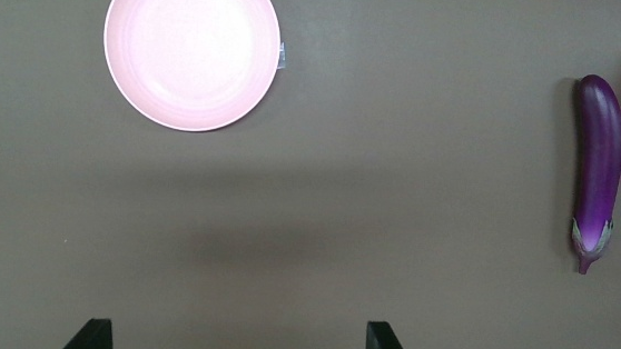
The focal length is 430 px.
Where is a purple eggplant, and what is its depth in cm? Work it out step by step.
Position in the image: (600, 115)
Opposite edges: (594, 261), (600, 77)
Apparent size = √((600 − 594)² + (261 − 77)²) = 184 px
True size ≈ 22.4 cm
Depth = focal length × true size ÷ apparent size = 430 × 22.4 ÷ 184 = 52.3 cm
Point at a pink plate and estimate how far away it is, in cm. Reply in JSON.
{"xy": [191, 29], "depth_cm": 49.9}
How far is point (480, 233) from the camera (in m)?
0.55
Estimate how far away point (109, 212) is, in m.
0.54
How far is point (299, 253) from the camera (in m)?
0.55
